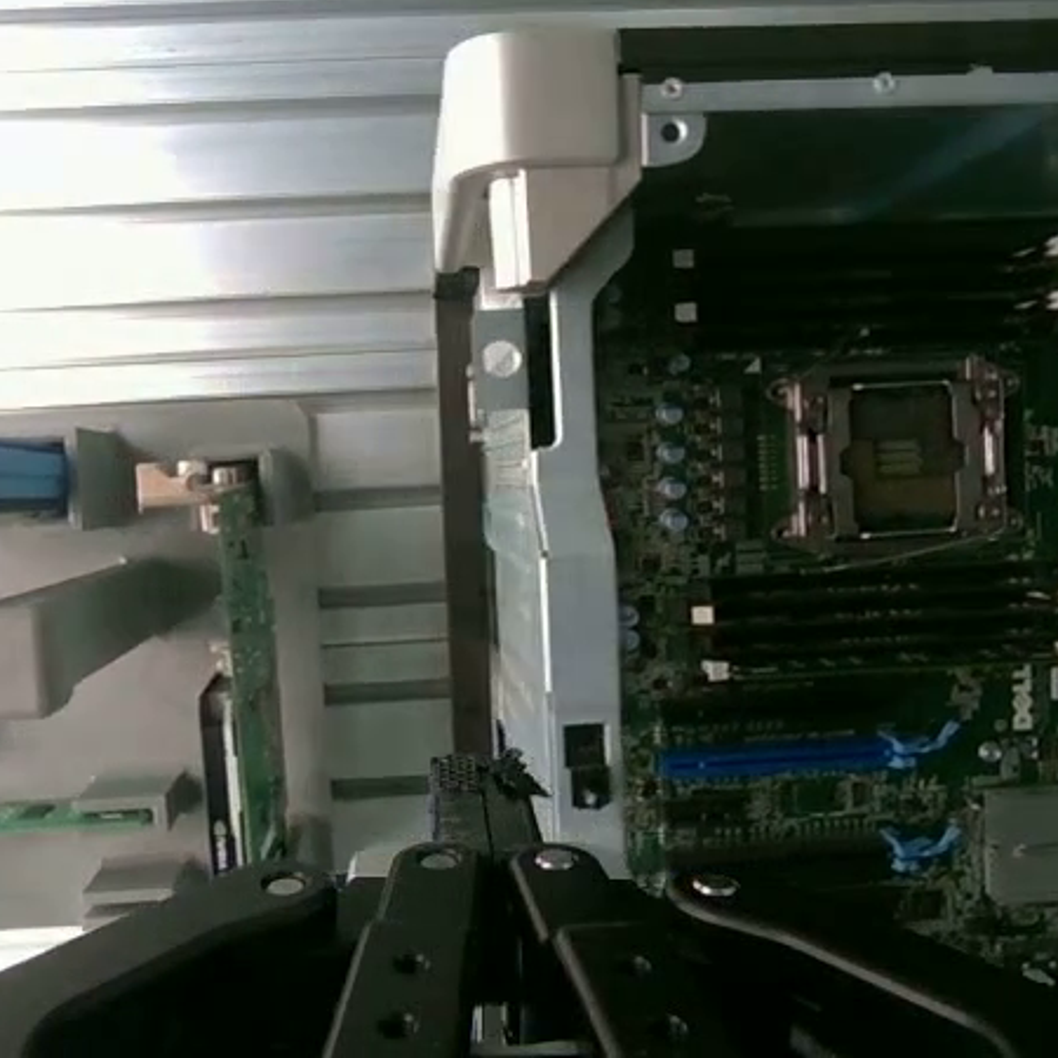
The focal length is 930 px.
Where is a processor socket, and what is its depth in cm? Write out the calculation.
Pixel: (896, 440)
Edges: (796, 454), (1003, 451)
Size in pixels = √((1003 - 796)² + (454 - 451)²) = 207 px
Physical size ≈ 8.5 cm
Distance from the camera = focal length × physical size / size in pixels = 930 × 8.5 / 207 = 38.2 cm
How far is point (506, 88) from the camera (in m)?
0.209
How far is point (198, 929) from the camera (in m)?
0.092
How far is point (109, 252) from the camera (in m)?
0.373
